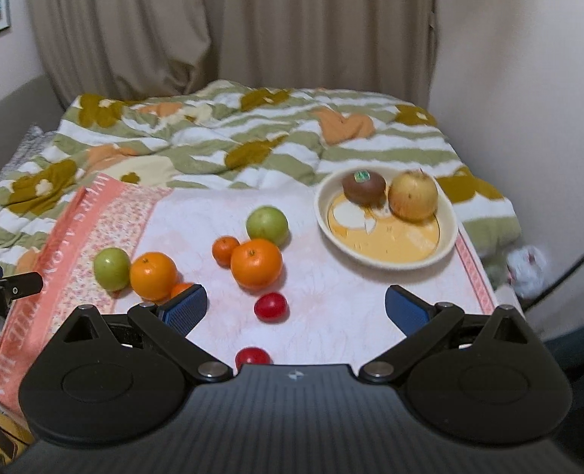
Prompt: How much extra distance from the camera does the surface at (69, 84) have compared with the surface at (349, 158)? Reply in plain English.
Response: 234 mm, approximately.

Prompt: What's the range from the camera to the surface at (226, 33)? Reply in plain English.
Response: 1080 mm.

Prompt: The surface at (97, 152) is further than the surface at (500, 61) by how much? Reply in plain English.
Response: About 199 mm further away.

